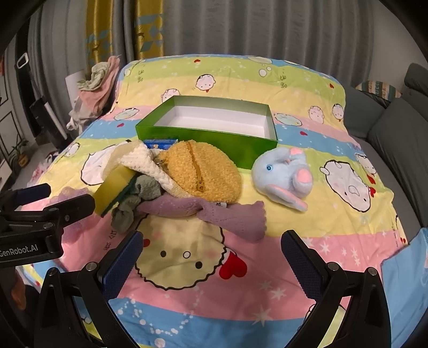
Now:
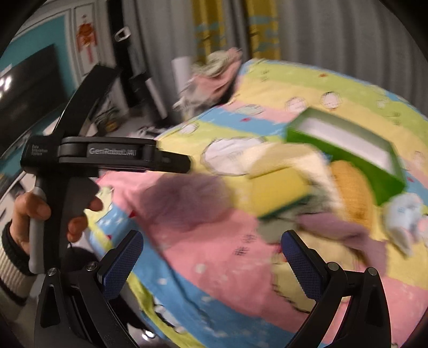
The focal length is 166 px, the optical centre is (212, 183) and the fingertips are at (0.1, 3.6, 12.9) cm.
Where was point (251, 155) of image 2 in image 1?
[104, 163]
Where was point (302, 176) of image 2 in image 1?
[131, 169]
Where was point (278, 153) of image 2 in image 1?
[115, 155]
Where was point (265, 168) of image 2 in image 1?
[108, 172]
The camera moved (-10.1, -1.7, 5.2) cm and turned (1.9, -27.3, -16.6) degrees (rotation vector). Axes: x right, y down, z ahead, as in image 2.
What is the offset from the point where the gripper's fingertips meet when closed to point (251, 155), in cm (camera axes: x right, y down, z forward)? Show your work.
In image 1: (104, 163)
Lens distortion: too large to triangulate
Depth by eye ≈ 24.9 cm
Right of the camera ≈ 6.0 cm
Down from the camera ≈ -4.4 cm
Offset = (right, down, depth) - fingertips = (6.0, -4.4, 24.9) - (0.1, 3.6, 12.9) = (5.9, -8.0, 12.0) cm
Between the fingers? no
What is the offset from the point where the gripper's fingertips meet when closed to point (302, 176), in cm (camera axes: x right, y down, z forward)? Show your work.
In image 1: (131, 169)
Lens distortion: too large to triangulate
Depth by eye ≈ 16.0 cm
Right of the camera ≈ 9.7 cm
Down from the camera ≈ -0.8 cm
Offset = (right, down, depth) - fingertips = (9.7, -0.8, 16.0) - (0.1, 3.6, 12.9) = (9.6, -4.4, 3.1) cm
Between the fingers? no
